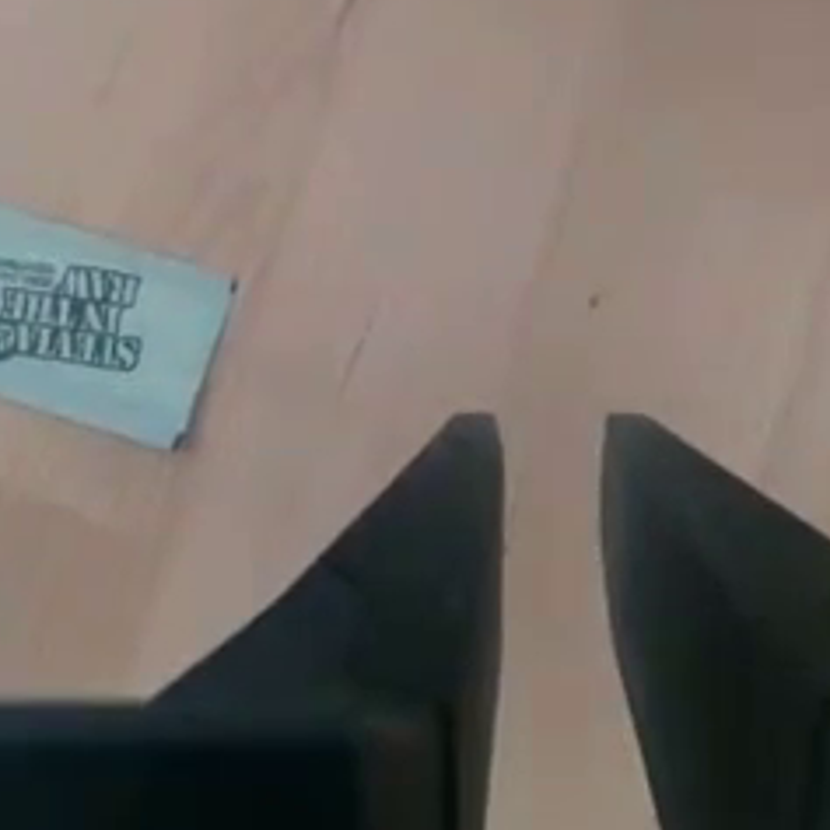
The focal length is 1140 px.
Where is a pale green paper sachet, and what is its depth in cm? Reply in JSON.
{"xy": [64, 323], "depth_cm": 22.1}
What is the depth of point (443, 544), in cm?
7.7
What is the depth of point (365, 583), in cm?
7.1
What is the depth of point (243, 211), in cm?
22.1
